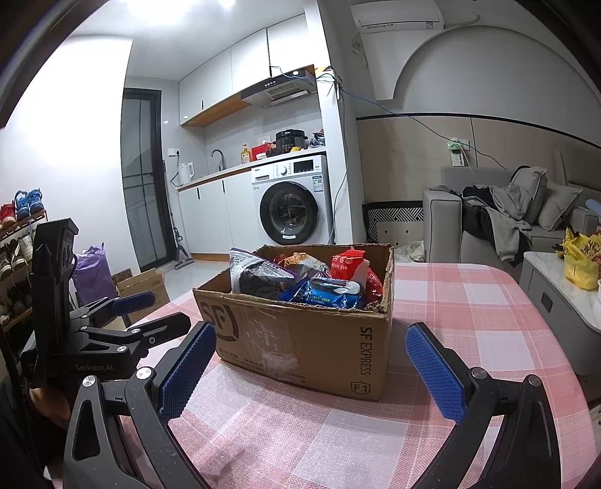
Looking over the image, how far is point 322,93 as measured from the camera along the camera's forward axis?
5.977 feet

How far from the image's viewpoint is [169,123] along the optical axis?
104.87 inches

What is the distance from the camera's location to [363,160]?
2.50 meters

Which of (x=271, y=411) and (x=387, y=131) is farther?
(x=387, y=131)

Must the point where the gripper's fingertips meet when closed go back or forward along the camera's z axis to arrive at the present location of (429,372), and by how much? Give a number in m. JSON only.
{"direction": "back", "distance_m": 0.052}

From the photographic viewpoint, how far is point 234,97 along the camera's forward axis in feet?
8.43

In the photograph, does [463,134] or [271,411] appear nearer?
[271,411]

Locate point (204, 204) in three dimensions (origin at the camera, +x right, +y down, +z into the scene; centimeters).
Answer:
(-142.3, -73.8, 280.3)

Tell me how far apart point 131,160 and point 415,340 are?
3.54 metres

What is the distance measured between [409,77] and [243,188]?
244.3 centimetres

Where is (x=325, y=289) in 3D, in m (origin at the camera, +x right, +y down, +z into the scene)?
(0.014, 0.029, 0.223)

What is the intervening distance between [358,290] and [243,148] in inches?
133.00

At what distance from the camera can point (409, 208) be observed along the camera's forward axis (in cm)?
230.8

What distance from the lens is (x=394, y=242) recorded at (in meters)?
2.47

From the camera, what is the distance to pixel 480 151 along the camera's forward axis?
1796 mm

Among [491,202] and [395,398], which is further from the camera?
[491,202]

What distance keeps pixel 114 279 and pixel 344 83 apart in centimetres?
297.4

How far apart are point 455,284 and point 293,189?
1863 mm

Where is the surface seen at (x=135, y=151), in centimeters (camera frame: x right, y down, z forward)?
(-242.2, -150.3, 222.9)

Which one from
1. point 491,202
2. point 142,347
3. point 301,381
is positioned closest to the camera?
point 142,347

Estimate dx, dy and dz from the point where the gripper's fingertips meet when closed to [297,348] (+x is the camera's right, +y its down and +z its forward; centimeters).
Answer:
(-1.4, 5.0, 8.5)

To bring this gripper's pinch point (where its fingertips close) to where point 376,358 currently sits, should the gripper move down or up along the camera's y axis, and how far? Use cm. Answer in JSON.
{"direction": "down", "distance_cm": 4.9}

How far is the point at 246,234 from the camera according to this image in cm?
262.7

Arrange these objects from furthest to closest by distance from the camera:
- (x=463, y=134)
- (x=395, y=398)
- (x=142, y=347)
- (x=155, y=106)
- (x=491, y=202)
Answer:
(x=155, y=106) → (x=463, y=134) → (x=491, y=202) → (x=395, y=398) → (x=142, y=347)

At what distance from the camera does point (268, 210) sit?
2.24m

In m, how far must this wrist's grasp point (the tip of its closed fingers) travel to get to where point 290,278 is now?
0.11

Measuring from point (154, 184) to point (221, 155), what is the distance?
1195 millimetres
